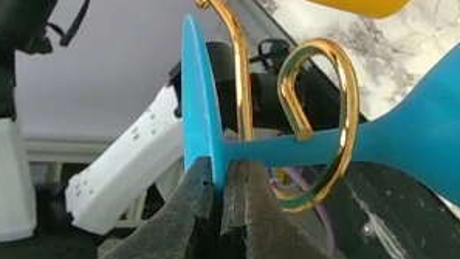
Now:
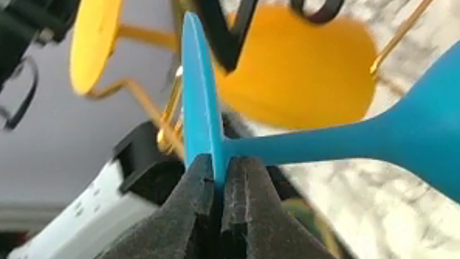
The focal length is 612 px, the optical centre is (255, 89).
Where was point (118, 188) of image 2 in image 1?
[174, 111]
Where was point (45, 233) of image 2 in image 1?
[105, 157]
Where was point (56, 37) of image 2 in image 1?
out of view
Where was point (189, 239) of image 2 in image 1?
on the gripper
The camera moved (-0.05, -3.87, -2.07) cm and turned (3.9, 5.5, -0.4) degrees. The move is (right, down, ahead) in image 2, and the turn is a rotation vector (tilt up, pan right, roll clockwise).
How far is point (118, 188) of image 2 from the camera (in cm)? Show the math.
Same point in image 1: (174, 111)
Lens distortion: small
With the camera's turn undone = (174, 111) rotated by (-3.9, -5.5, 0.4) degrees = (112, 153)
Parallax in y = 153 - 188 = -35 px
Pixels from centre = 153 - 89 = 64 px
Depth = (focal length · move down - pixels from centre · move ahead) / parallax = (612 · (-3.87) - 64 · (-2.07)) / (-35) = (-2368.44 - (-132.48)) / (-35) = -2235.96 / (-35) = 63.9 cm
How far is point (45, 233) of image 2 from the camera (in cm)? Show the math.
Same point in image 1: (105, 157)
Lens distortion: small
With the camera's turn undone = (105, 157) rotated by (-3.9, -5.5, 0.4) degrees = (38, 201)
Parallax in y = 201 - 233 = -32 px
Pixels from centre = 201 - 89 = 112 px
Depth = (focal length · move down - pixels from centre · move ahead) / parallax = (612 · (-3.87) - 112 · (-2.07)) / (-32) = (-2368.44 - (-231.84)) / (-32) = -2136.6 / (-32) = 66.8 cm
